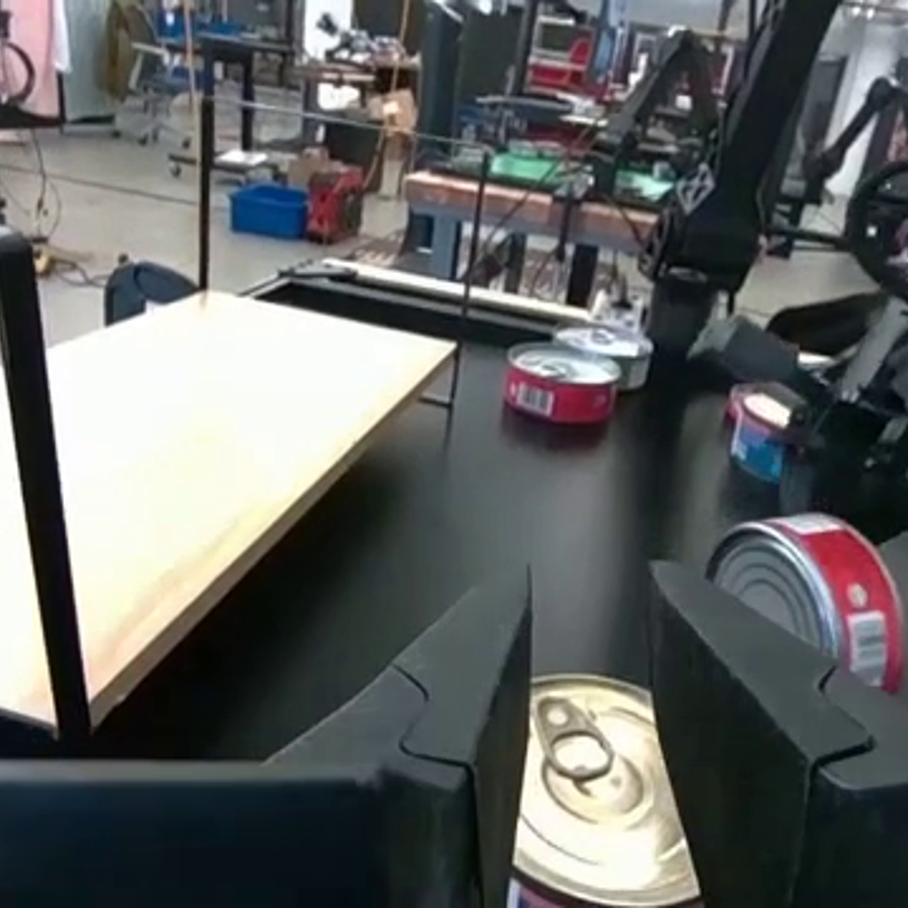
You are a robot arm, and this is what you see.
The gold lid at [591, 805] sits 182 mm from the gripper's fingertips.
